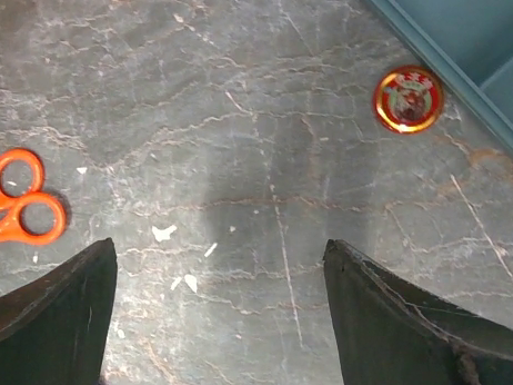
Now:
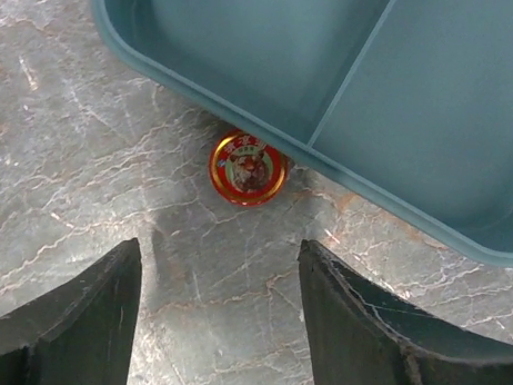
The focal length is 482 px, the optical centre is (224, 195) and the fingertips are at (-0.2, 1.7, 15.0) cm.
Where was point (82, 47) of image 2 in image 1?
out of view
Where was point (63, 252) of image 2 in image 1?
[226, 126]
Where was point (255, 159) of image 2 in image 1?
[417, 95]
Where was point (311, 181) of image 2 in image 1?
[453, 131]
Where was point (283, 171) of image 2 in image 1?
[436, 113]
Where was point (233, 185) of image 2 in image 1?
[391, 111]
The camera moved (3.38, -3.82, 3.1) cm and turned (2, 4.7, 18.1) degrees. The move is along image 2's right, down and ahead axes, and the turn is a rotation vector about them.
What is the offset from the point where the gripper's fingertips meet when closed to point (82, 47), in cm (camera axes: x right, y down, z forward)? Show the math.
Match in image 1: out of view, so can't triangulate
Depth by eye ≈ 16.4 cm
Right of the camera = (x − centre x) × depth ÷ focal length = (82 − 224) × 16.4 ÷ 482 = -4.8 cm
Down from the camera = (y − centre y) × depth ÷ focal length = (47 − 195) × 16.4 ÷ 482 = -5.0 cm
From the fingertips = (right, down, depth) − fingertips = (-4.8, -5.0, 16.4) − (-0.2, 1.7, 15.0) = (-4.6, -6.7, 1.4) cm
Between the fingers? no
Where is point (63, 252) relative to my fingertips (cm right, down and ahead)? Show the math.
Match in image 1: (226, 126)
Lens distortion: small
Without the rotation = (226, 126) rotated by (-2, -4.7, -18.1) degrees = (168, 152)
Shift in x = 168 − 63 = 105 px
Pixels from centre = 168 − 224 = -56 px
Depth = (focal length × move right − pixels from centre × move ahead) ÷ shift = (482 × 3.38 − (-56) × 3.1) ÷ 105 = (1629.16 − (-173.6)) ÷ 105 = 1802.76 ÷ 105 = 17.2 cm
Right of the camera = (x − centre x) × depth ÷ focal length = (63 − 224) × 17.2 ÷ 482 = -5.7 cm
Down from the camera = (y − centre y) × depth ÷ focal length = (252 − 195) × 17.2 ÷ 482 = 2.0 cm
From the fingertips = (right, down, depth) − fingertips = (-5.7, 2.0, 17.2) − (-0.2, 1.7, 15.0) = (-5.5, 0.3, 2.2) cm
Between the fingers? no
